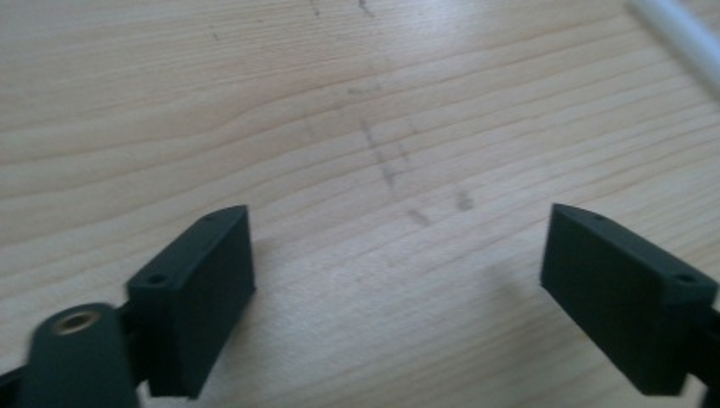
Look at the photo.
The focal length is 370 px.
### Tell me: pixel <539, 362> or pixel <253, 102>, which is nearer the camera?
Pixel <539, 362>

### What's the range from the camera to pixel <452, 340>?
Approximately 115 mm

### Based on this photo, what's the distance between pixel <253, 102> and pixel <452, 340>?
Approximately 111 mm

### depth from camera for pixel <257, 317>
Approximately 113 mm

